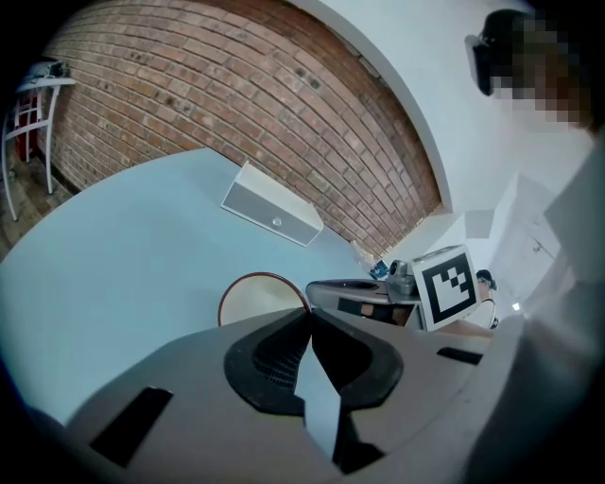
### Measure the straight-line distance from the point at <396, 127> to the point at <412, 305>. (in cm) Use a full sentence.
The straight-line distance between the point at <396, 127> and the point at <412, 305> is 76 centimetres.

### Give me the depth of the point at <203, 285>. (in cm) Use a full sentence.
The range from the camera to the point at <203, 285> is 15 centimetres.

### Distance to the point at <396, 127> exceeds distance to the point at <357, 324> by how much (cm)? Use a full sentence.
The difference in camera distance, the point at <396, 127> minus the point at <357, 324>, is 40 centimetres.

### How far away does the point at <320, 278> sit from the point where this was shot (cm)? Use a full sentence.
The image puts the point at <320, 278> at a depth of 34 centimetres.

### From the camera, how far is the point at <356, 216> (cm)? Use a full sentence.
The point at <356, 216> has a depth from the camera of 74 centimetres.

